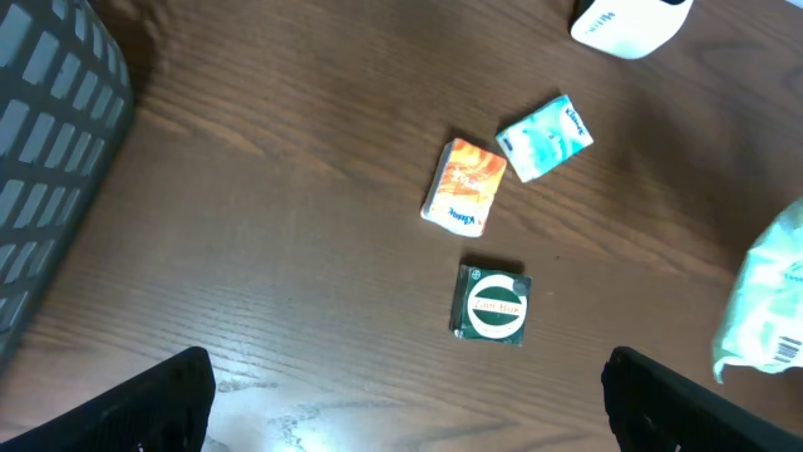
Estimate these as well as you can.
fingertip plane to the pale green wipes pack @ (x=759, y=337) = 5 in
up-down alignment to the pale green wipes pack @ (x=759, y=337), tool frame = 4 in down
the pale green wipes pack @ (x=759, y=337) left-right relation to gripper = right
